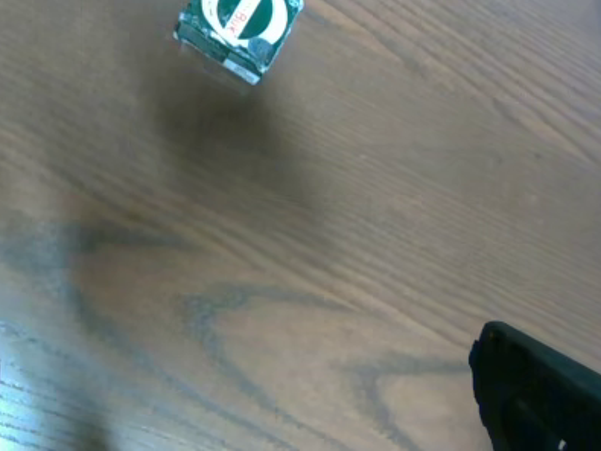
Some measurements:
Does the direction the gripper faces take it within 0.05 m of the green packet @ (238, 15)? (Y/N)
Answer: Y
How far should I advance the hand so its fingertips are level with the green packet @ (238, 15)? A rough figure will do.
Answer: 0.24 m
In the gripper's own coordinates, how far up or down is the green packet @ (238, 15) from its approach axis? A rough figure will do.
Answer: 0.03 m up
